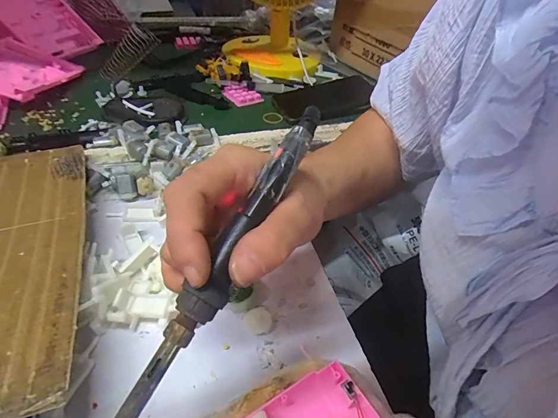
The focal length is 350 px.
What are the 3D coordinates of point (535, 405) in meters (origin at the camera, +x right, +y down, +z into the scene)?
(0.142, 0.109, 0.192)

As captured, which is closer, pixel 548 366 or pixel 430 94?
pixel 548 366

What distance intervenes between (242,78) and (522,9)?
458mm

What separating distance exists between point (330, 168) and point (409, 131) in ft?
0.323

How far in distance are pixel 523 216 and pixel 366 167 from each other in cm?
13.3

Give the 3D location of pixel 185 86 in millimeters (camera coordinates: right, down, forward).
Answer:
(-160, -208, 594)

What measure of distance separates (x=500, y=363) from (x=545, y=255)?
79 millimetres

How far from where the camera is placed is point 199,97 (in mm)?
555

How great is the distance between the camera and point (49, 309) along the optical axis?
0.235 metres

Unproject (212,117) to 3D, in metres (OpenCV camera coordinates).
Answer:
(-0.104, -0.143, 0.542)

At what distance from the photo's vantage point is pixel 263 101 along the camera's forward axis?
57.3cm

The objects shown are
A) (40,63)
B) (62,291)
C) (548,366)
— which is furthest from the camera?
(40,63)

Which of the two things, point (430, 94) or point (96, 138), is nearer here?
point (430, 94)

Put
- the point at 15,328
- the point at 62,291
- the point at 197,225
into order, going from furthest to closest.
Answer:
the point at 62,291 → the point at 15,328 → the point at 197,225

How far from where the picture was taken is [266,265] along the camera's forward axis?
161mm

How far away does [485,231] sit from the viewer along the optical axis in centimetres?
20.4

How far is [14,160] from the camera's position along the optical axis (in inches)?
14.53

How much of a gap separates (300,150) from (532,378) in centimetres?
17.9

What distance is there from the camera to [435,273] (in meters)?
0.248

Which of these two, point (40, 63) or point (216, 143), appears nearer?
point (216, 143)

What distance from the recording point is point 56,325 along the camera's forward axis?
8.91 inches

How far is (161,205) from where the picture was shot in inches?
14.35

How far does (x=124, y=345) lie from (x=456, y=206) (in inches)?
10.17
